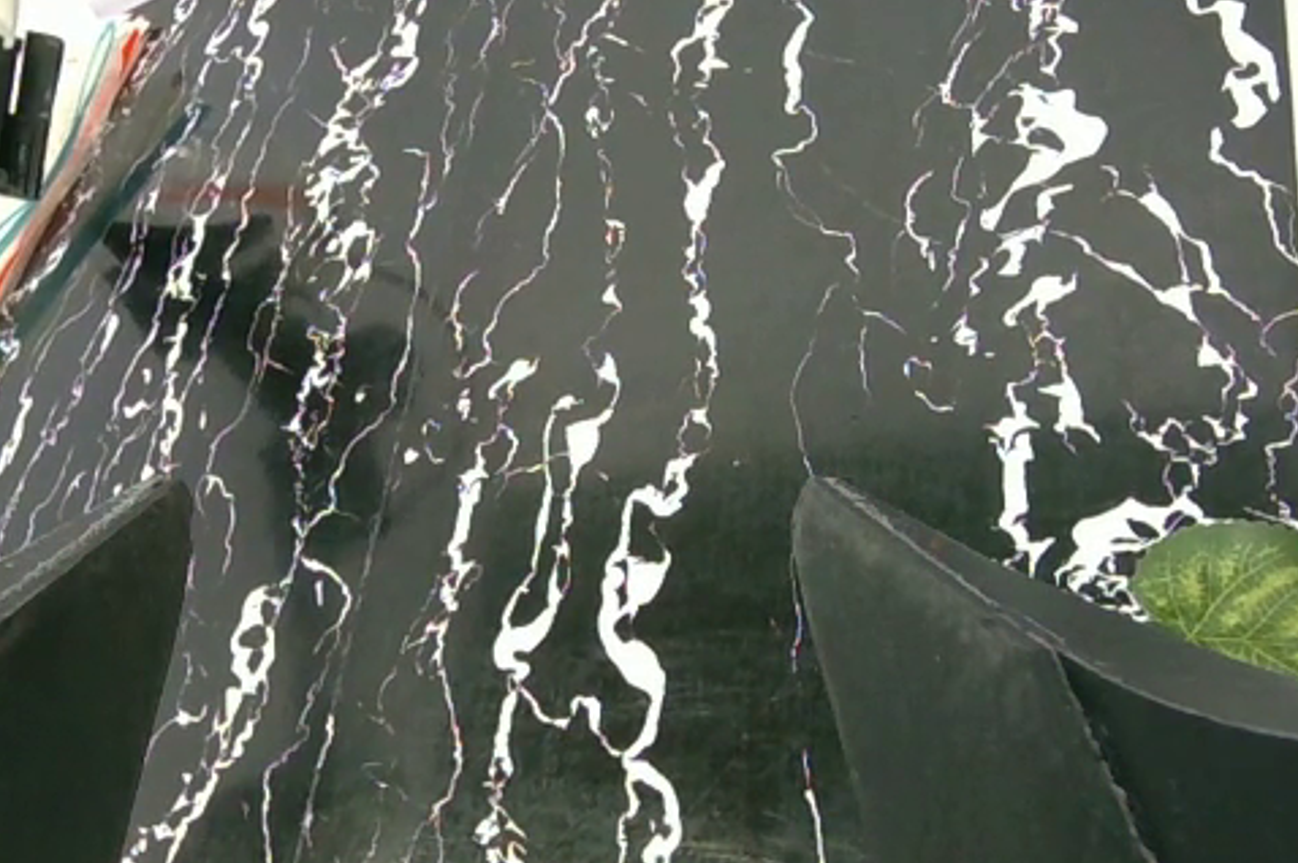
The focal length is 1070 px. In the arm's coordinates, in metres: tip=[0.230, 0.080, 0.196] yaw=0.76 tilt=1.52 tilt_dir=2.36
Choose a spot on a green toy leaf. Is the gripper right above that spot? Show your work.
Green toy leaf: pixel (1242, 587)
Spot straight below the gripper: (885, 803)
Gap right in the image ≈ 0.093 m
Gap up in the image ≈ 0.030 m
Image right, in the arm's axes = (cos(yaw), sin(yaw)) = (cos(0.76), sin(0.76)) = (0.725, 0.689)
Image up, in the arm's axes = (-sin(yaw), cos(yaw)) = (-0.689, 0.725)
Move = gap right · image right + gap up · image up = 0.093 · (0.725, 0.689) + 0.030 · (-0.689, 0.725) = (0.047, 0.086) m
New position = tip + move = (0.230, 0.080) + (0.047, 0.086) = (0.277, 0.166) m
Length of the move = √(0.047² + 0.086²) = 0.098 m
Lined up (within 0.02 m)? 0.098 ≥ 0.02, so no
